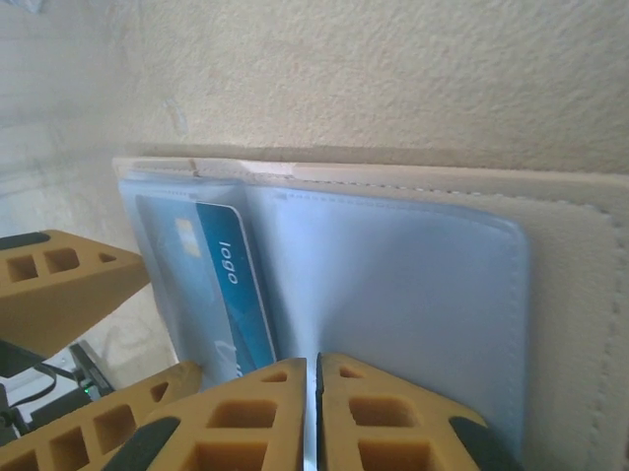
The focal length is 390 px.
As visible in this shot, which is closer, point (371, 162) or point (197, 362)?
point (371, 162)

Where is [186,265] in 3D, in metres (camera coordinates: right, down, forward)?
(-0.038, 0.009, 0.117)

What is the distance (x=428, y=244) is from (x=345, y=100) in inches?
1.19

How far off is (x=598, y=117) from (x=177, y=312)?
0.129m

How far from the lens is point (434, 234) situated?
0.066m

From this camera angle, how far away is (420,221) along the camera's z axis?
0.067 metres

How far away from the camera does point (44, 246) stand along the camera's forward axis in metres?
0.141

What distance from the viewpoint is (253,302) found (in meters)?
0.104

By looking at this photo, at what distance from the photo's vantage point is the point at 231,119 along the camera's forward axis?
9.7 cm

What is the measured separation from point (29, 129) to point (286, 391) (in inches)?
11.56

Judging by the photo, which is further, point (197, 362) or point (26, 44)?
point (26, 44)

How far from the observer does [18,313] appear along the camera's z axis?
135 mm

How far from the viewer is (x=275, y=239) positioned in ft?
0.315

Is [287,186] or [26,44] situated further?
[26,44]

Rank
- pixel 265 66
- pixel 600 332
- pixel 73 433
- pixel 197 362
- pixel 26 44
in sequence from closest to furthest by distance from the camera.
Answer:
pixel 600 332 → pixel 265 66 → pixel 73 433 → pixel 197 362 → pixel 26 44

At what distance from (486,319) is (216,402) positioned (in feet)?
0.161

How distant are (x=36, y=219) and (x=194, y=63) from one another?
369 mm

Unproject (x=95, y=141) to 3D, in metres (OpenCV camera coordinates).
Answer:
(-0.102, -0.044, 0.178)

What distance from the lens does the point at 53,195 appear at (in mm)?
282

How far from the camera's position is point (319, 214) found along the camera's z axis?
0.083 metres

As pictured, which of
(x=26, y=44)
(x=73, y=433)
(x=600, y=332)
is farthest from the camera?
(x=26, y=44)

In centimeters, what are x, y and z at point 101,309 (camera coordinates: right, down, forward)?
(-8.8, 3.0, 15.8)

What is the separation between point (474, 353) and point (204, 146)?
3.42 inches
